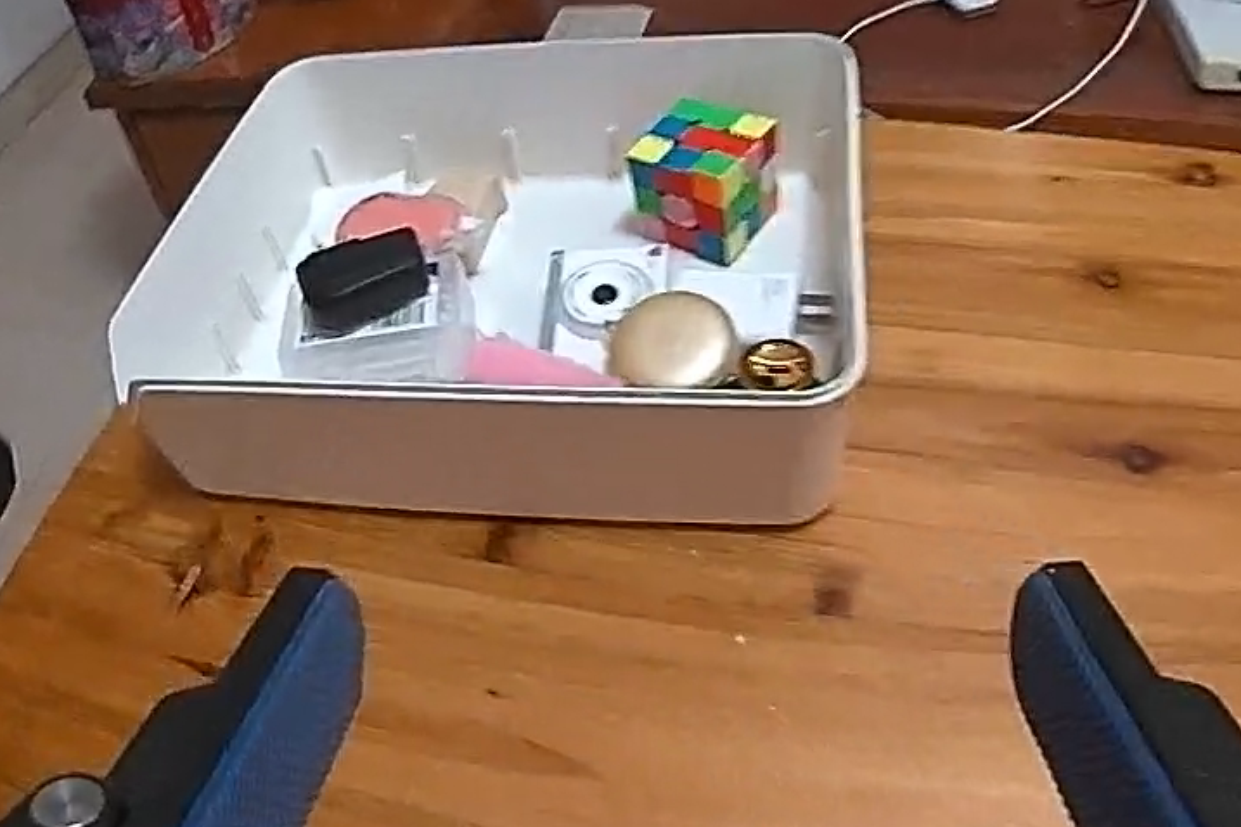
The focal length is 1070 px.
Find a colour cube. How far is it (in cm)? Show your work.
Location: (707, 180)
Endpoints: (683, 252), (716, 104)
Span in the image = √((716 − 683)² + (252 − 104)²) = 152 px
Physical span ≈ 7.6 cm
Depth = focal length × physical span / span in the image = 1070 × 7.6 / 152 = 53.5 cm
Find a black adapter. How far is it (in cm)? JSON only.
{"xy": [366, 281], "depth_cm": 46.2}
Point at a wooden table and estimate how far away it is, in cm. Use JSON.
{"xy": [781, 774], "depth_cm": 34.0}
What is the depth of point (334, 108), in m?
0.572
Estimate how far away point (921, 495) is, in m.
0.421
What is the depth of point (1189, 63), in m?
1.129
